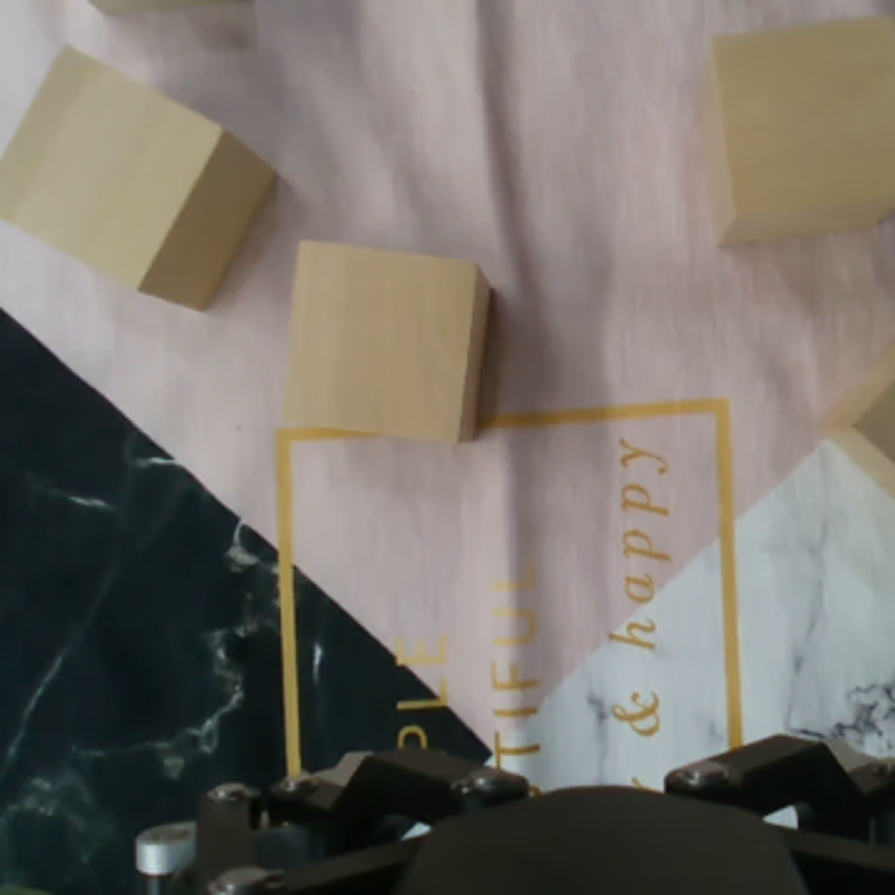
**If the image were spun a whole turn in its own plane, would the top block located at (804, 110) lie to the right or left of the light-tan wooden cube located at (391, 307)?
A) left
B) right**
B

**If the light-tan wooden cube located at (391, 307) were pushed toward the left edge of the photo, would it get horizontally farther from the top block located at (804, 110)?
A) no
B) yes**
B

